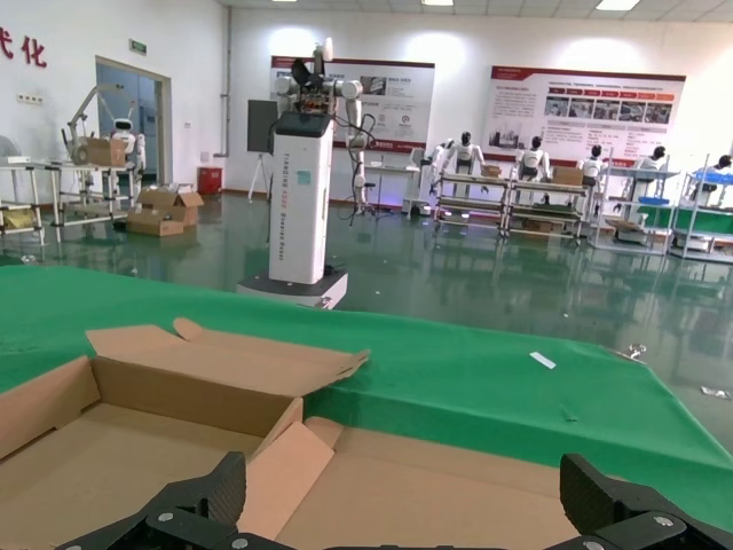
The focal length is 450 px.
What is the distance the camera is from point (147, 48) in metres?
5.679

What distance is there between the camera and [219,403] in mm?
467

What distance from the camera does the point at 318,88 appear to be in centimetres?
250.3

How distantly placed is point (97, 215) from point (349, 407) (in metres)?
5.453

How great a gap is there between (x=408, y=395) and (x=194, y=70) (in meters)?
7.109

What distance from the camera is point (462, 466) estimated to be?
1.421 ft

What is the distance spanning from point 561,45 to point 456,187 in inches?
89.56

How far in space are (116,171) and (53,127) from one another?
2.638ft

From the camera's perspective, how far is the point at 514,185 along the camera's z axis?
5602 mm

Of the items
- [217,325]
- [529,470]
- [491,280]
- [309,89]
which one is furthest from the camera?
[491,280]

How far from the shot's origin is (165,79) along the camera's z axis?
6.018m

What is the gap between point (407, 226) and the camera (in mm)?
5843

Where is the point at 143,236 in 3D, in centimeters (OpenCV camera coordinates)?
(-231.8, -42.3, 459.3)

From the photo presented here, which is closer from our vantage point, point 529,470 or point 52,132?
point 529,470

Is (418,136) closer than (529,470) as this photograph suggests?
No

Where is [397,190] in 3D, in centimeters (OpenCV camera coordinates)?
(41.5, -124.3, 643.2)

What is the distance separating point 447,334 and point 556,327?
8.165ft

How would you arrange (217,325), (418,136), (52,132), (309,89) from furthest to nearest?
(418,136) → (52,132) → (309,89) → (217,325)

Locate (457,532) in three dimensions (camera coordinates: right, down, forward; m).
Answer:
(0.070, 0.200, 0.349)

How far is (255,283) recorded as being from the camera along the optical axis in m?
2.551

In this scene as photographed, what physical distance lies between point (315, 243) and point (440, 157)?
382.8 cm

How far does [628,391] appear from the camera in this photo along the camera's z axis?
0.599 meters

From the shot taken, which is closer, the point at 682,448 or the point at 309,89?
the point at 682,448
